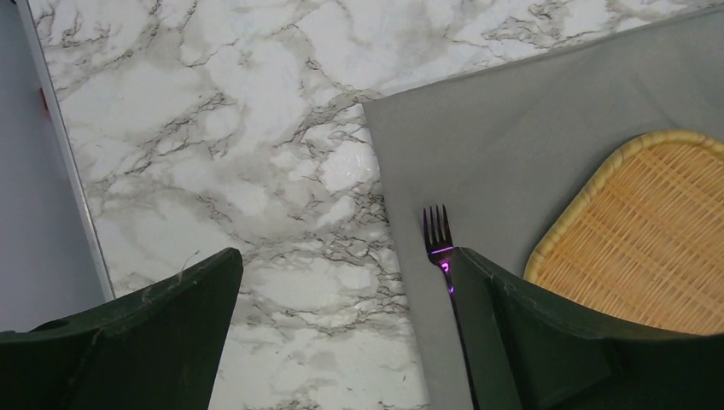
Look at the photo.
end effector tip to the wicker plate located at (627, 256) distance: 28 cm
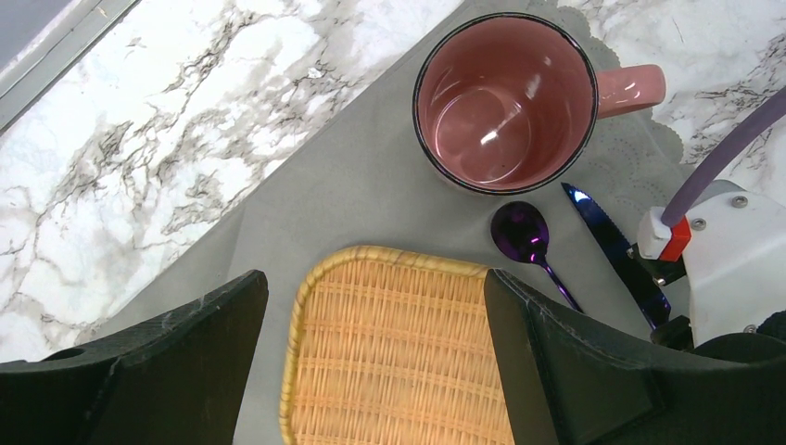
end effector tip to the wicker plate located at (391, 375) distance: 20 cm
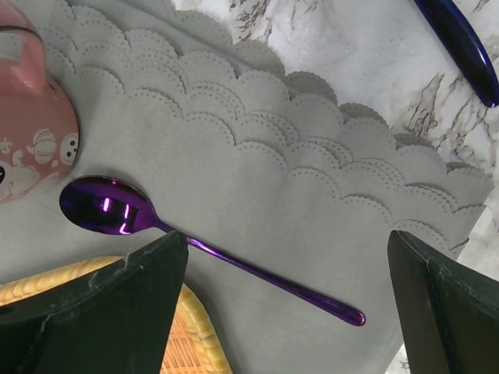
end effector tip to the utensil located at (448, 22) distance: 16 cm
